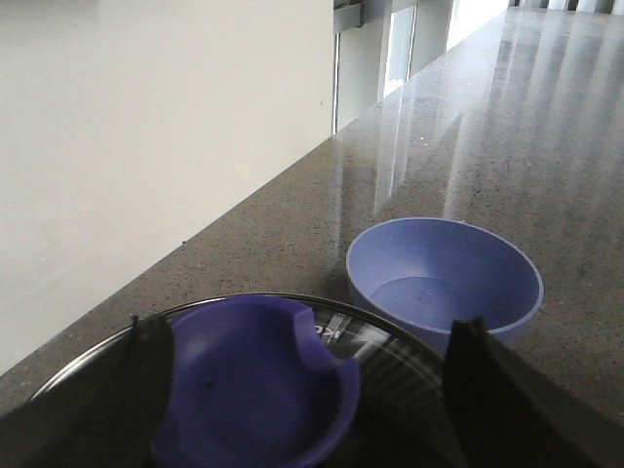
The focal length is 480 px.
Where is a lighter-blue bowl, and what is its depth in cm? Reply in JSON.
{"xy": [423, 273], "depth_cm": 44.3}
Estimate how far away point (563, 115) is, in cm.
84.6
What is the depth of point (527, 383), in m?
0.08
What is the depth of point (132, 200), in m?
0.42
